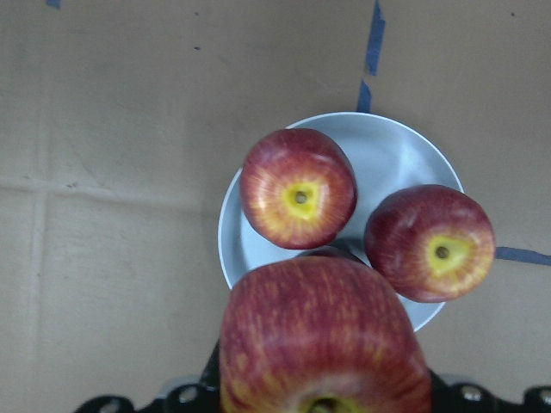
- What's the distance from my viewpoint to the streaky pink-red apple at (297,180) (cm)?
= 23.2
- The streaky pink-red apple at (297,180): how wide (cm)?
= 6.9
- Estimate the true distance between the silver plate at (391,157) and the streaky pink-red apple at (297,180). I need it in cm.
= 9.7
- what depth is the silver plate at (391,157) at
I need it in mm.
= 293
